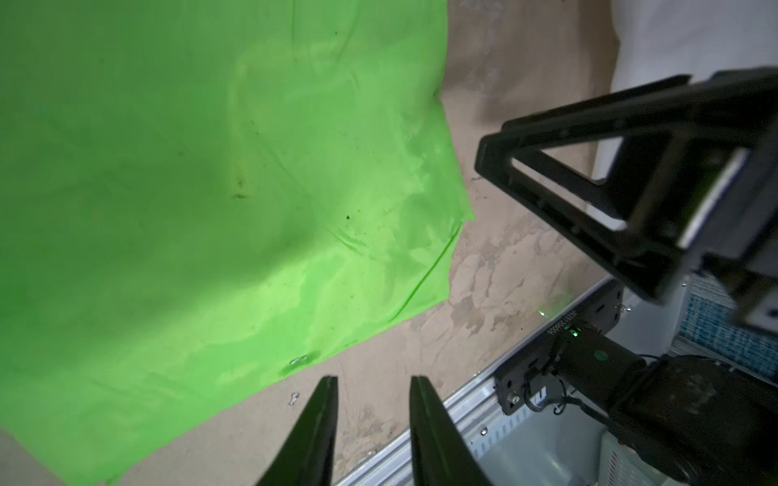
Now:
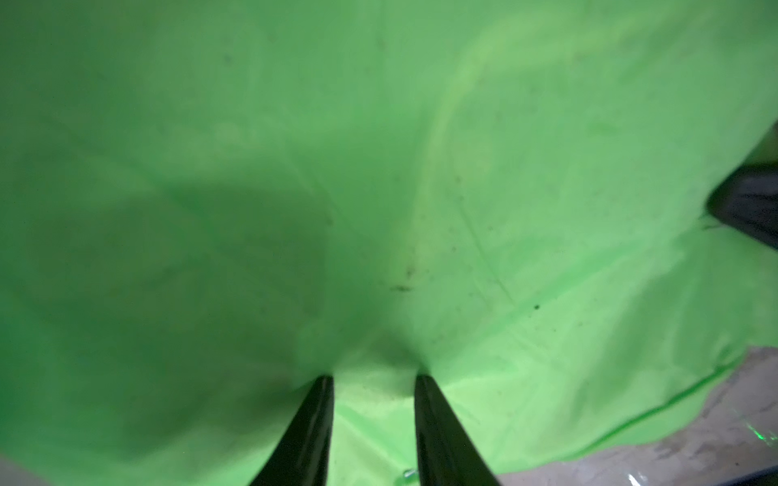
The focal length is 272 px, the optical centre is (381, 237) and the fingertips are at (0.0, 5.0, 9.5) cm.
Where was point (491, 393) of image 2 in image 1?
[338, 283]
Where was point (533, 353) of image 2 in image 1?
[357, 251]
